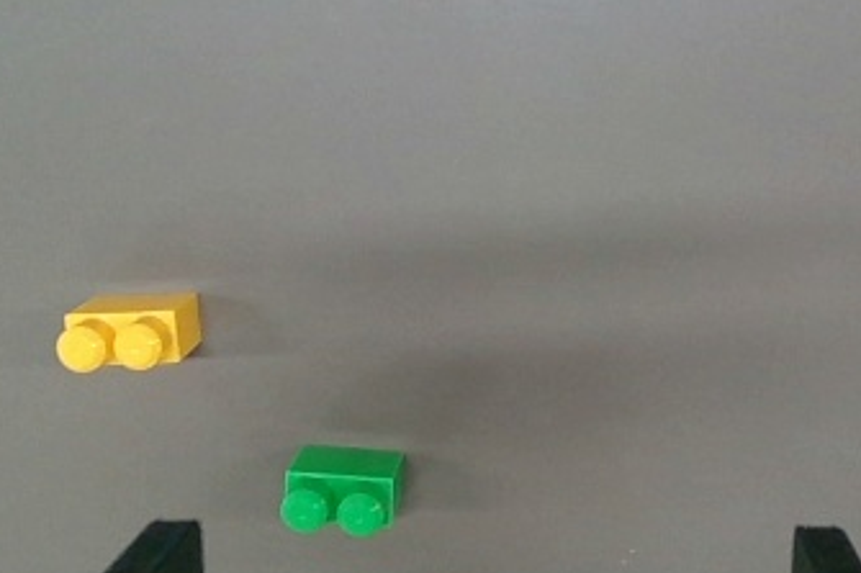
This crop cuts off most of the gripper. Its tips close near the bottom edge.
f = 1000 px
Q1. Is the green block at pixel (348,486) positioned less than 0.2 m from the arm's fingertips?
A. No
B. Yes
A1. A.

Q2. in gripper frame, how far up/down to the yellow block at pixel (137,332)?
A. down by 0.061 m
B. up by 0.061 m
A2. A.

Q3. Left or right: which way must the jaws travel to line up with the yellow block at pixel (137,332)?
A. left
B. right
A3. A.

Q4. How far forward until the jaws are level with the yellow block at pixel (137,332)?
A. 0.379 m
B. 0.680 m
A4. A.

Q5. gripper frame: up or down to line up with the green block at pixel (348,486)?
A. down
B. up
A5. A.

